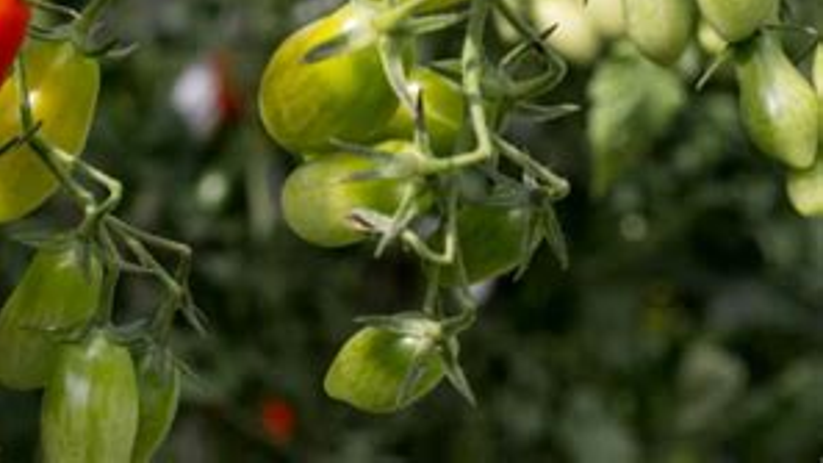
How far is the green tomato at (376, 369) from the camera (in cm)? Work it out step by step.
Opposite edges: (326, 370), (445, 370)
True size ~ 2.2 cm
Apparent size = 445 - 326 = 119 px
Focal length ~ 3950 px
Distance from the camera = focal length * true size / apparent size = 3950 * 2.2 / 119 = 73.0 cm
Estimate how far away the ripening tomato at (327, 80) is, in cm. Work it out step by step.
Opposite edges: (260, 119), (382, 58)
True size ~ 2.5 cm
Apparent size = sqrt((382 - 260)**2 + (119 - 58)**2) = 136 px
Distance from the camera = focal length * true size / apparent size = 3950 * 2.5 / 136 = 72.6 cm
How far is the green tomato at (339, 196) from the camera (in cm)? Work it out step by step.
Opposite edges: (279, 200), (403, 200)
True size ~ 2.3 cm
Apparent size = 403 - 279 = 124 px
Distance from the camera = focal length * true size / apparent size = 3950 * 2.3 / 124 = 73.3 cm
